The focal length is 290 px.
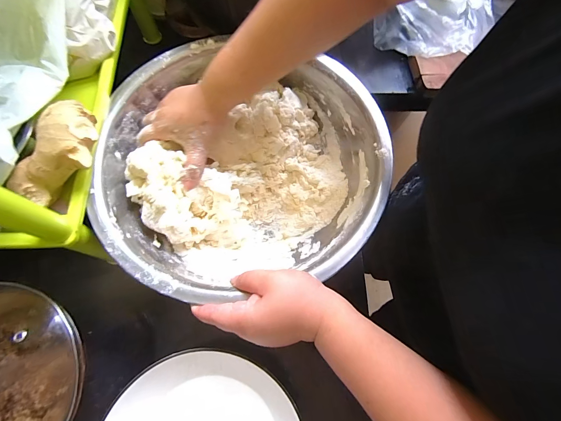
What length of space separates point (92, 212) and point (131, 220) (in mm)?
47

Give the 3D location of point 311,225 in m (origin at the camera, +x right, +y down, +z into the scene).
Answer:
(0.042, 0.021, 0.402)

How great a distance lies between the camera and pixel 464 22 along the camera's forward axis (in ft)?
1.323

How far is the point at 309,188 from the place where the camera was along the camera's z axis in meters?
0.424

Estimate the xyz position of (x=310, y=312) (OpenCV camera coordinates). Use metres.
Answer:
(0.026, 0.087, 0.253)

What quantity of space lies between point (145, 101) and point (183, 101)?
8.1 cm

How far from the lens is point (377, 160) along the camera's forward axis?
1.115ft

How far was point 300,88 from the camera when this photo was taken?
426 millimetres

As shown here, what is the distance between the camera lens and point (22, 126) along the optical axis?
293 millimetres

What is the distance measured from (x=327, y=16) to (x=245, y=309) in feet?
0.906

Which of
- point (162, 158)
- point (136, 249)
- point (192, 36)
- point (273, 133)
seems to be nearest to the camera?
point (136, 249)

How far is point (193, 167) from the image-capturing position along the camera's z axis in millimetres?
346

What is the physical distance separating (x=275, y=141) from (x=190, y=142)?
0.362 ft

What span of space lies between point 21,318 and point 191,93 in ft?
1.011

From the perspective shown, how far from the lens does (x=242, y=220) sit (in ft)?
1.353

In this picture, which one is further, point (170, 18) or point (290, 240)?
point (170, 18)

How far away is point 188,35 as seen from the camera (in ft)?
1.743

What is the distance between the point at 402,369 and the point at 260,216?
0.831 ft

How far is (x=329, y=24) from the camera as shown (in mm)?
278

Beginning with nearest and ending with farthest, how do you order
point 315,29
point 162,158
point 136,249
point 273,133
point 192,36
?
1. point 315,29
2. point 136,249
3. point 162,158
4. point 273,133
5. point 192,36

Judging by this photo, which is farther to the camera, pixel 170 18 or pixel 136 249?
pixel 170 18

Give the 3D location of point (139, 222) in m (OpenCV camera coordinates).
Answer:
(-0.173, 0.014, 0.363)
